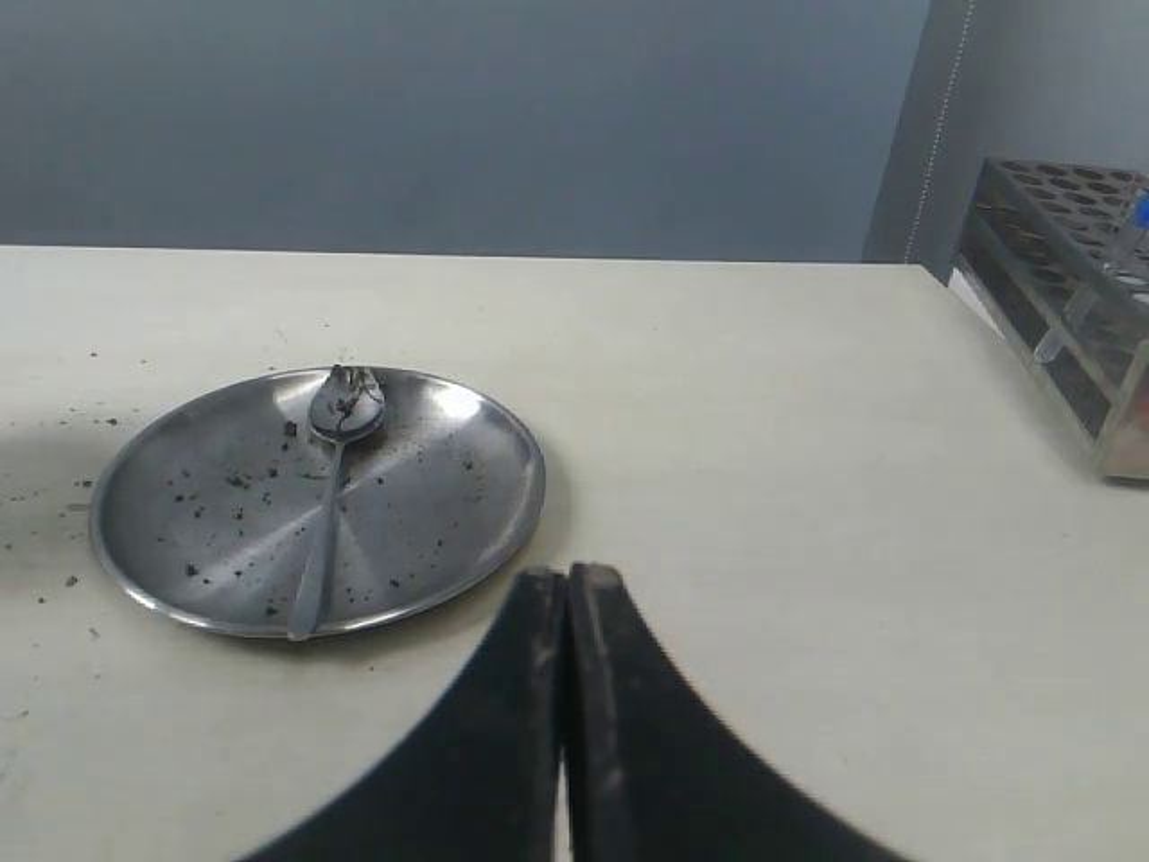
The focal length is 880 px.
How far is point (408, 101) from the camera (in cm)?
87.9
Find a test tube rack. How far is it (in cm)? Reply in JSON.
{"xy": [1069, 306], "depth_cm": 53.6}
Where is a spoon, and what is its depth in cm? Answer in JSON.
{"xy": [333, 485], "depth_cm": 42.6}
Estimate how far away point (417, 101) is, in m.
0.880
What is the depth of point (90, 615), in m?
0.365
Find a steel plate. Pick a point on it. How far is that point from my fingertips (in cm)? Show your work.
Where the fingertips would meet: pixel (568, 630), depth: about 12.0 cm
Steel plate: pixel (429, 503), depth: about 42.4 cm
Ahead = object depth - fingertip depth = 42.4 - 12.0 = 30.4 cm
Right of the fingertips: about -6.8 cm
Down from the fingertips: about 2.0 cm
Straight-line distance = sqrt(ahead^2 + right^2 + down^2) = sqrt(30.4^2 + (-6.8)^2 + 2.0^2) = 31.2 cm
